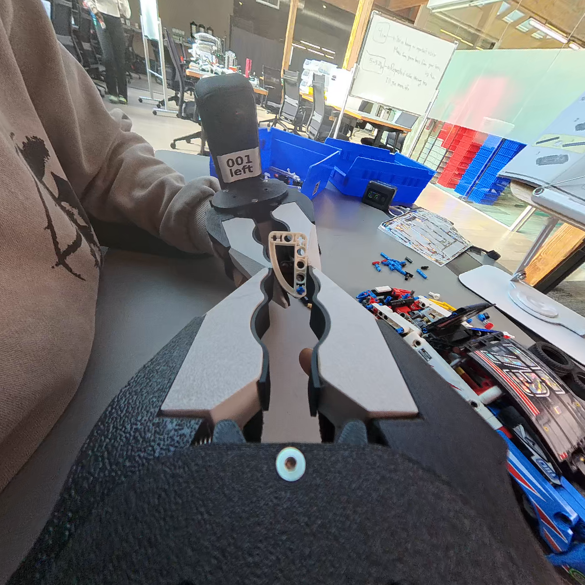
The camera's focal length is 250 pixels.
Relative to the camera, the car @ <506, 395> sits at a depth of 19 cm.
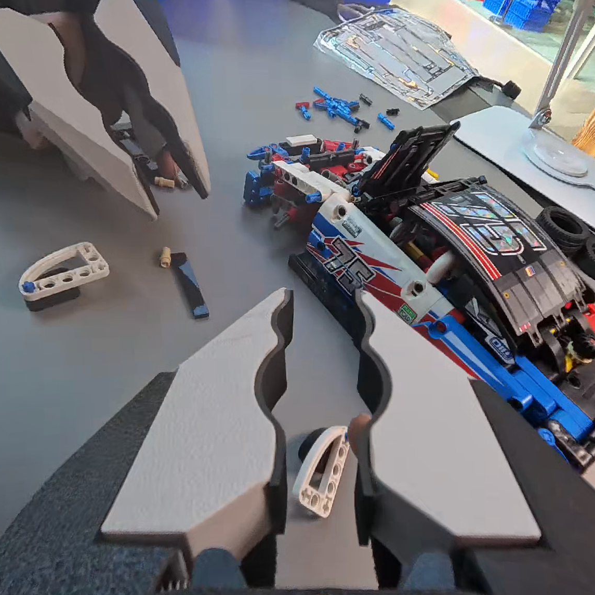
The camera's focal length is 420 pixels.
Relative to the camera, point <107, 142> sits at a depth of 20 cm.
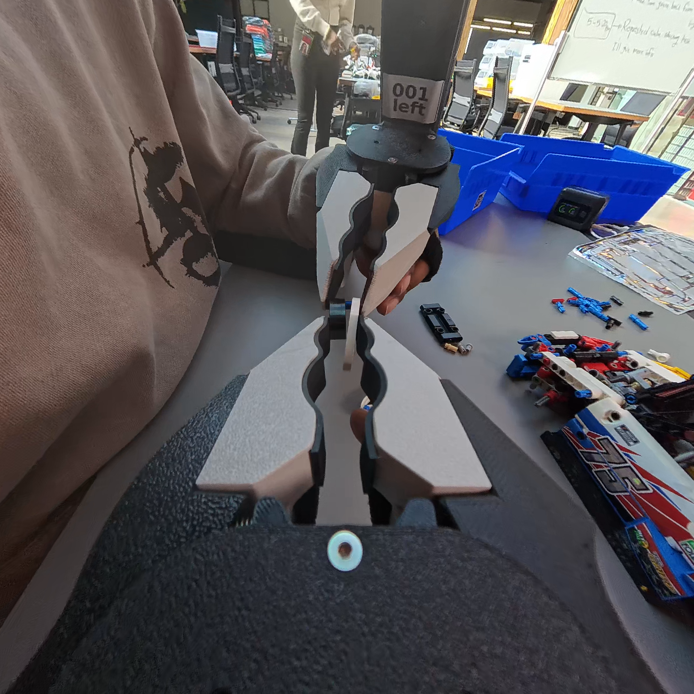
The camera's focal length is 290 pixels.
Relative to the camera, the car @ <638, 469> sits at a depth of 17 cm.
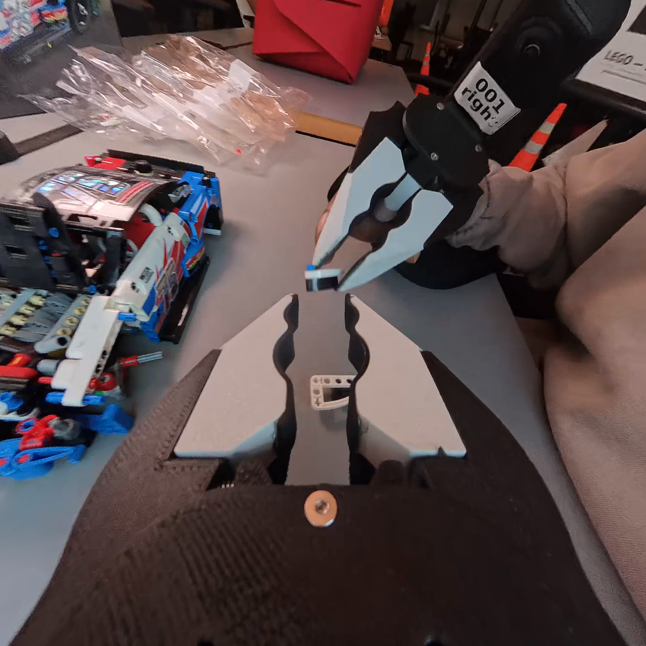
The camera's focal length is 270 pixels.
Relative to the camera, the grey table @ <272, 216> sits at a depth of 33 cm.
